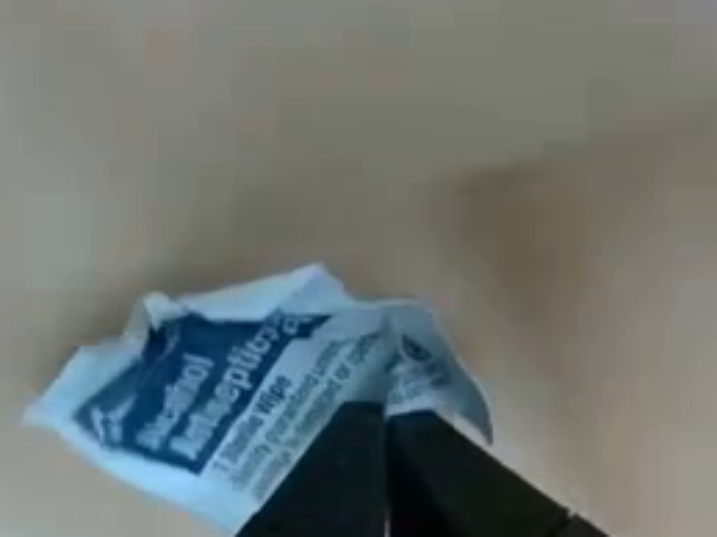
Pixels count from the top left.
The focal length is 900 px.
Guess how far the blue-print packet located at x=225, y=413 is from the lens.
0.112 m

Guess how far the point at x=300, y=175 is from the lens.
0.099 m

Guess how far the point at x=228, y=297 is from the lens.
0.107 m

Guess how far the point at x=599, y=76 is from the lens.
0.092 m

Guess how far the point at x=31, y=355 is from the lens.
0.114 m

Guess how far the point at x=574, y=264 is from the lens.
0.103 m

